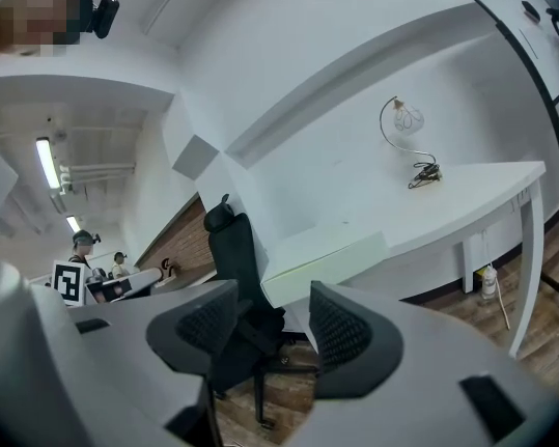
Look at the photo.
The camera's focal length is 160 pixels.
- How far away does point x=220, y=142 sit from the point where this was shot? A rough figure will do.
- About 98 cm from the camera.
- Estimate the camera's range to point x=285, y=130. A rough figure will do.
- It's 90 cm away.
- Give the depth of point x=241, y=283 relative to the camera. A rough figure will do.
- 89 cm from the camera.
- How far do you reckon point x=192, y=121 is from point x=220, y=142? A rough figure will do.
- Approximately 25 cm.
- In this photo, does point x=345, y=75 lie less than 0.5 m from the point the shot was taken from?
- no
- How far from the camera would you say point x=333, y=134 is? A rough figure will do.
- It's about 78 cm away.
